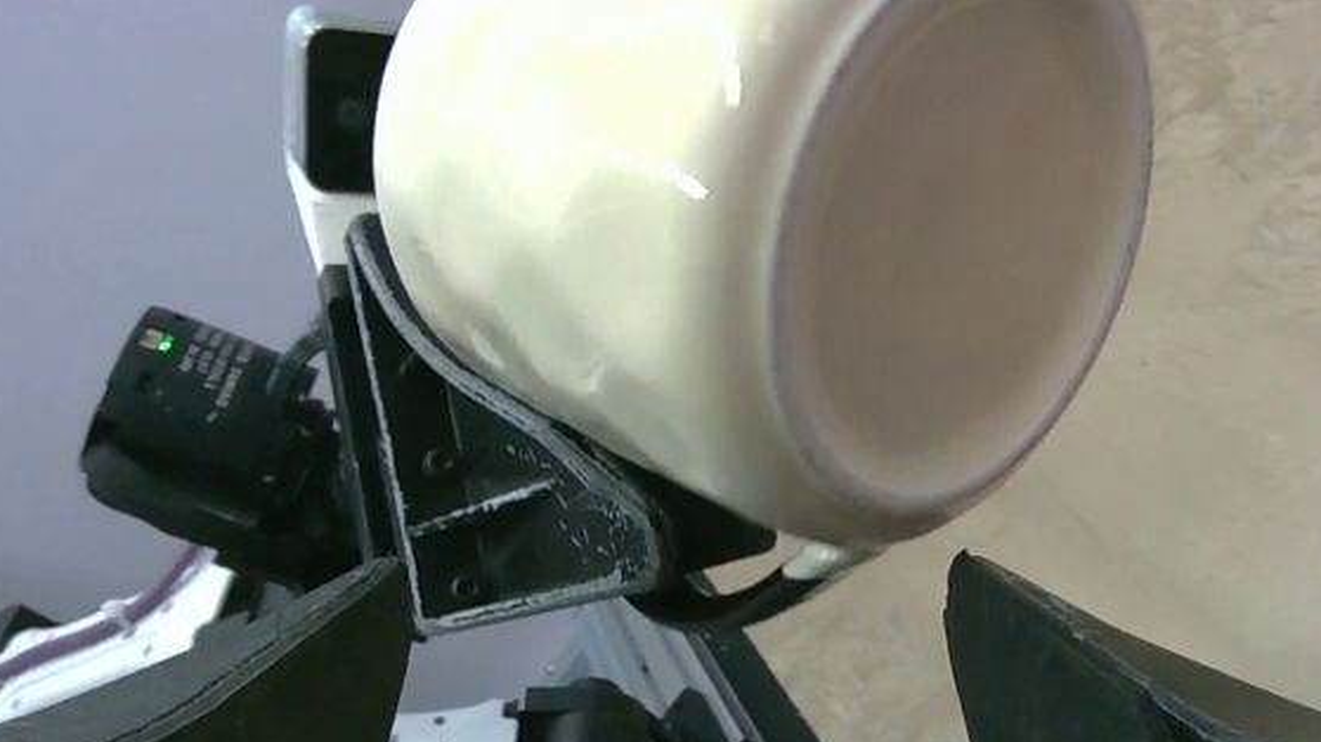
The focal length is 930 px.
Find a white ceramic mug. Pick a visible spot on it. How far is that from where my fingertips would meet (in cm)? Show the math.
Where the fingertips would meet: at (674, 577), depth: about 14.9 cm
White ceramic mug: at (762, 173), depth: about 8.5 cm
Forward = object depth - fingertip depth = 8.5 - 14.9 = -6.4 cm
Right of the fingertips: about 0.9 cm
Down from the fingertips: about -4.5 cm
Straight-line distance = sqrt(forward^2 + right^2 + down^2) = sqrt((-6.4)^2 + 0.9^2 + (-4.5)^2) = 7.9 cm
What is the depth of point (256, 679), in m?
0.096
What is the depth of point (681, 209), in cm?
9.0
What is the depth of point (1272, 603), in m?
0.373
